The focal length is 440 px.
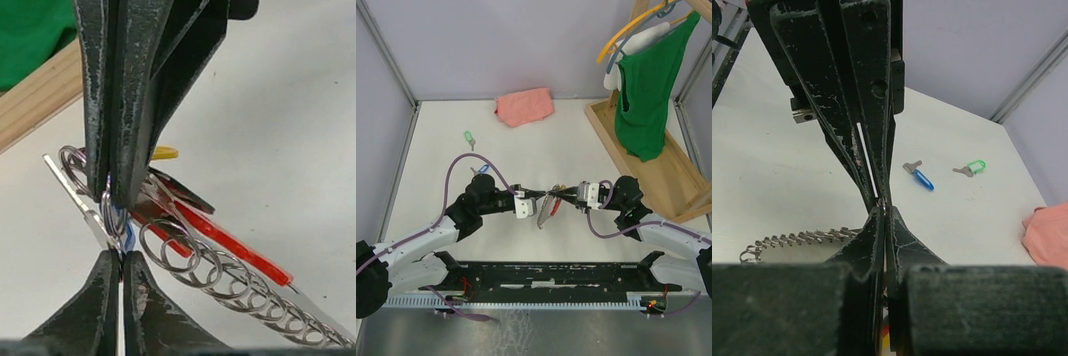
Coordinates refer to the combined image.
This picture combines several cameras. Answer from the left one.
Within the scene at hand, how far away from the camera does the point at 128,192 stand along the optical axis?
12.2 centimetres

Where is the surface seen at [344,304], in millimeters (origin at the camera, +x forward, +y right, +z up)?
(277, 101, -78)

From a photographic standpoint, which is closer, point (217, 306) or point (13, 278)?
point (217, 306)

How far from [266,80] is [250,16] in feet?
0.739

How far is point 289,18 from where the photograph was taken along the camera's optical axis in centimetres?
39.8

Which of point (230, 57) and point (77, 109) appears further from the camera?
point (77, 109)

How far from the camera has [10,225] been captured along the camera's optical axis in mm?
457

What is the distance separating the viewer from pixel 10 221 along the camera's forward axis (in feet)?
1.512

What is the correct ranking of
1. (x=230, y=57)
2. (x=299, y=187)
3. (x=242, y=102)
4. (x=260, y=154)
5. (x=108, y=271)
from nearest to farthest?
(x=108, y=271) → (x=299, y=187) → (x=260, y=154) → (x=242, y=102) → (x=230, y=57)

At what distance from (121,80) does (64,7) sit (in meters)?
0.489

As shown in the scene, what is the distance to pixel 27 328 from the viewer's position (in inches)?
15.17

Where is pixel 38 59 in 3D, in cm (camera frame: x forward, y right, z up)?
(52.2, -16.7, 14.2)

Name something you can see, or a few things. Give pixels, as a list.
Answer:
- keyring [113, 213]
- chain [235, 276]

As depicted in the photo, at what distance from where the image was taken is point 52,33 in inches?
20.82

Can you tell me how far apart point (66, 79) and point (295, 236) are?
29.4 centimetres

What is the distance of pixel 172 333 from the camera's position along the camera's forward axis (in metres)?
0.079

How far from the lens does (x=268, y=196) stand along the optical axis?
0.333 m
